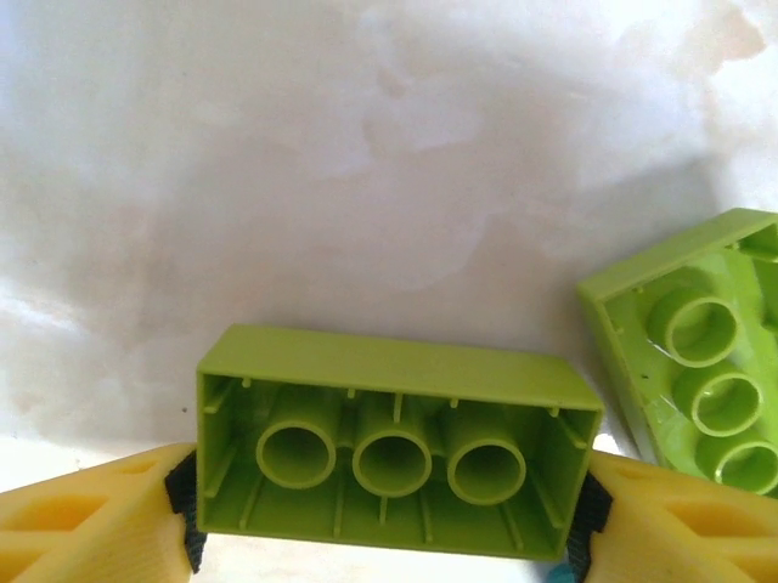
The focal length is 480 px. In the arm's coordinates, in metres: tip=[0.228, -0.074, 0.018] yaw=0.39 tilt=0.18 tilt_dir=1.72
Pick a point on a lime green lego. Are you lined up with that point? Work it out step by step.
Lime green lego: pixel (338, 437)
Where the gripper would land: (385, 469)
Gap right in the picture ≈ -0.008 m
Gap up in the picture ≈ 0.013 m
Picture right, in the arm's axes = (cos(yaw), sin(yaw)) = (cos(0.39), sin(0.39)) = (0.925, 0.380)
Picture up, in the arm's axes = (-sin(yaw), cos(yaw)) = (-0.380, 0.925)
Move = gap right · picture right + gap up · picture up = -0.008 · (0.925, 0.380) + 0.013 · (-0.380, 0.925) = (-0.012, 0.009) m
Goal = tip + move = (0.228, -0.074) + (-0.012, 0.009) = (0.216, -0.065) m
Length of the move = √((-0.012)² + 0.009²) = 0.015 m
Lined up (within 0.02 m)? 0.015 < 0.02, so yes
